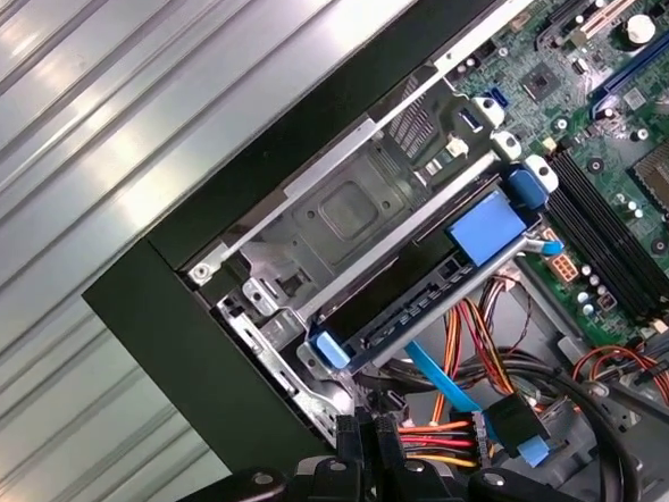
(1) I'd like to know which is nearer the camera: the disk near (x=426, y=293) or pixel (x=377, y=161).
Solution: The disk near (x=426, y=293).
(2) Say the depth of pixel (x=25, y=475). Give it in m.
Solution: Approximately 0.356m.
(3) How much is the distance from the disk near (x=426, y=293) to pixel (x=237, y=315)? Give it in m.
Solution: Approximately 0.079m.
(4) Checking: how far is pixel (x=26, y=88) from my camera right now? Give it in m.
Solution: Approximately 0.348m.
(5) Distance of pixel (x=237, y=315) from the lens? Give it in m.
Solution: Approximately 0.180m.
(6) What's the depth of pixel (x=28, y=374) in this frame? Give it in m.
Solution: Approximately 0.356m.
(7) Can you estimate how far pixel (x=28, y=374) is from pixel (x=86, y=440)? Give it in m.
Solution: Approximately 0.071m.
(8) Give the depth of pixel (x=86, y=440) relative to the camera. Give it in m.
Solution: Approximately 0.355m.
